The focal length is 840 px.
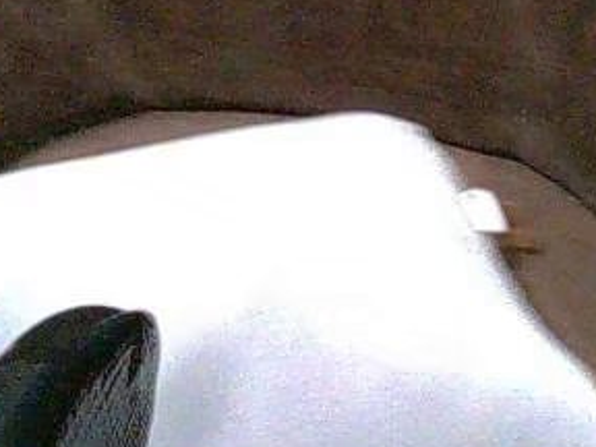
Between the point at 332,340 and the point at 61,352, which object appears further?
the point at 332,340

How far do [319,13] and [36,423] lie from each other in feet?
1.656

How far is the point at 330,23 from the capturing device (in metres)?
0.554

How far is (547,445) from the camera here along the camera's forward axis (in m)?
0.307

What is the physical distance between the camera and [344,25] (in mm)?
549

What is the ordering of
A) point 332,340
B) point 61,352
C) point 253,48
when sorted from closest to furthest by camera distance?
point 61,352 < point 332,340 < point 253,48

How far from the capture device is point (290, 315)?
333 millimetres

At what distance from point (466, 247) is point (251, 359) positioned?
0.121 meters

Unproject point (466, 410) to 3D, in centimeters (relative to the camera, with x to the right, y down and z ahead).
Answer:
(6.4, 7.1, 30.9)

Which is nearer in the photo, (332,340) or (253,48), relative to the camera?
(332,340)

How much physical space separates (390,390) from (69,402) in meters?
0.247

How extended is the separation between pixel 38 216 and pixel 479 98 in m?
0.281

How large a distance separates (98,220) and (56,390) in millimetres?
317

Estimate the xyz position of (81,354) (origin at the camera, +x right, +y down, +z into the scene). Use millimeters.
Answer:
(-21, 13, 84)

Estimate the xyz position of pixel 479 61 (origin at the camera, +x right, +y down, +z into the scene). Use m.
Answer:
(0.112, -0.100, 0.515)

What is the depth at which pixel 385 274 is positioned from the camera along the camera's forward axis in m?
0.352

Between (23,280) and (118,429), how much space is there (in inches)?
11.15

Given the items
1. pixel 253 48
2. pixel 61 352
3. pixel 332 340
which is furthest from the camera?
pixel 253 48

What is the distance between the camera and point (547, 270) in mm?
449

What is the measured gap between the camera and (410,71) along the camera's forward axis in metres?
0.544

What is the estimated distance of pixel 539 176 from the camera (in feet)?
1.708

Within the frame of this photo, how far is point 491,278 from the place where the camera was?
0.369 meters
